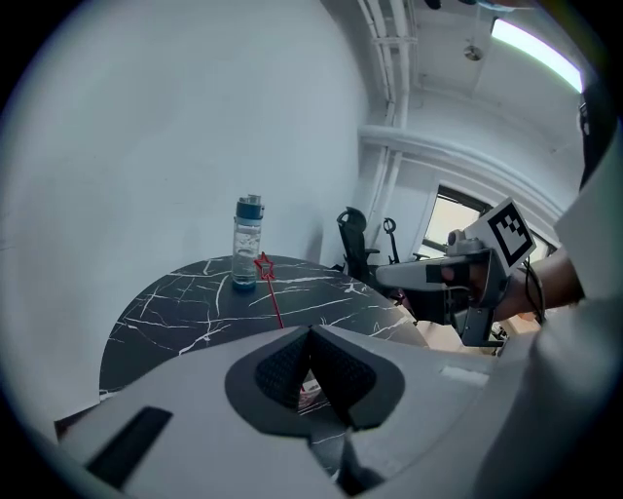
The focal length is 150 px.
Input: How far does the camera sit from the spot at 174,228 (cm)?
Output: 42.2 cm
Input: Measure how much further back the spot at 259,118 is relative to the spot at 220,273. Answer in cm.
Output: 8.9 cm
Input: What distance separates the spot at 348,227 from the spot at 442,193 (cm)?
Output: 184.6 cm
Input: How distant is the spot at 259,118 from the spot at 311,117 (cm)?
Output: 45.5 cm
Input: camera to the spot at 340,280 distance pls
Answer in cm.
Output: 60.6 cm
